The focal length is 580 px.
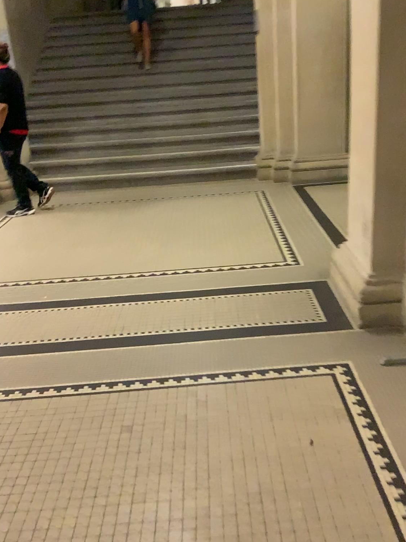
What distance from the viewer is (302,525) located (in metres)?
1.79

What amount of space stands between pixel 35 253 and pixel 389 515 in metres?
3.43

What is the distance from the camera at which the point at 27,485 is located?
2.08m

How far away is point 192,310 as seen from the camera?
338cm

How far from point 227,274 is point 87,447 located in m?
1.84

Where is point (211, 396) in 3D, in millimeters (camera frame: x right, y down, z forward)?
(37, 552, 2538)

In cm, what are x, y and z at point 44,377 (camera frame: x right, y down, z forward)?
(-75, 50, 275)

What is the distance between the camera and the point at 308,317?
3.17m

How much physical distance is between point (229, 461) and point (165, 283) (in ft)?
5.99

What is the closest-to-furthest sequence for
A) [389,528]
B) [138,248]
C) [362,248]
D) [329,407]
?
[389,528] → [329,407] → [362,248] → [138,248]

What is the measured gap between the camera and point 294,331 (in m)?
3.04

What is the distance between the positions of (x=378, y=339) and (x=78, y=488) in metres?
1.61

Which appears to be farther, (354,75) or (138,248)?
(138,248)

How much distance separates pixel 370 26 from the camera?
269 cm

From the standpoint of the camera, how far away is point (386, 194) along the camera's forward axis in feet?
9.68

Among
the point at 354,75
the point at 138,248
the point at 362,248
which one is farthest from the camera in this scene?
the point at 138,248

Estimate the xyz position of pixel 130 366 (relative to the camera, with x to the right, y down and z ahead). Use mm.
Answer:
(-352, 464, 2806)

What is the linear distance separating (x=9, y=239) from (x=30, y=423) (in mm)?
2788

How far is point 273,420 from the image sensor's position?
7.64ft

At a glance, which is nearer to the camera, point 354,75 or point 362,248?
point 354,75

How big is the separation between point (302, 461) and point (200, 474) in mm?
374

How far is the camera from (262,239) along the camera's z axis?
456 centimetres

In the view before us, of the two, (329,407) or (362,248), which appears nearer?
(329,407)
